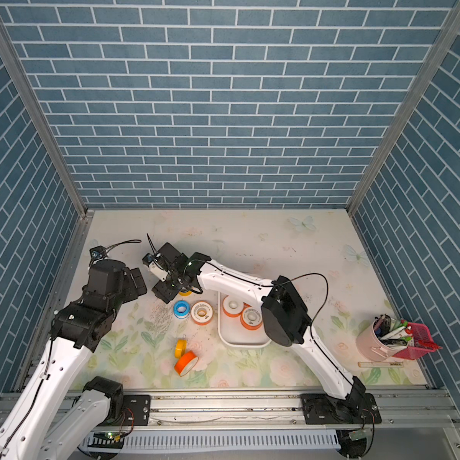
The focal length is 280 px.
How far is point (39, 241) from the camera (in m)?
0.962
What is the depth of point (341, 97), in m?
0.905
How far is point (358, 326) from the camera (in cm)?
90.9
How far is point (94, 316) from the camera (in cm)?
49.7
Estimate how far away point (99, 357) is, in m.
0.845
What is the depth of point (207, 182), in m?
1.169
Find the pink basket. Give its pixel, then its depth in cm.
(422, 341), 80.0 cm
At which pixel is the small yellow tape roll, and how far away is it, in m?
(180, 347), 0.815 m
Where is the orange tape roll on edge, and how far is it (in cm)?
(187, 362), 77.0 cm
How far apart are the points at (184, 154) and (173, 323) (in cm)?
60.9
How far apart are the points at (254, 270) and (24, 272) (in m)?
0.763
